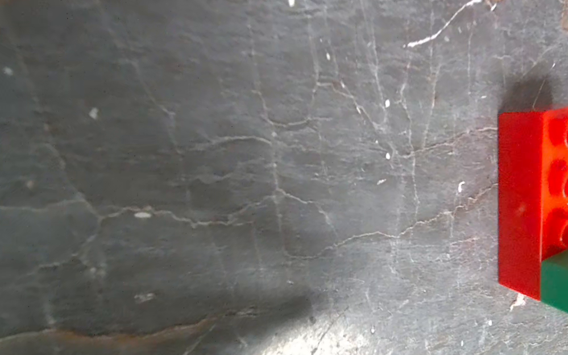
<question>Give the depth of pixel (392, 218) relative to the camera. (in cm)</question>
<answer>11.9 cm</answer>
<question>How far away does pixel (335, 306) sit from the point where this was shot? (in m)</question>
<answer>0.115 m</answer>
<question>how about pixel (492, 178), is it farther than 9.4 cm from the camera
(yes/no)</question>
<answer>yes</answer>
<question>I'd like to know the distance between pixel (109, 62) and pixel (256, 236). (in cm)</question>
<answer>4.9 cm</answer>
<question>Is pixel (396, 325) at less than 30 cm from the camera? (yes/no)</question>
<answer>yes</answer>
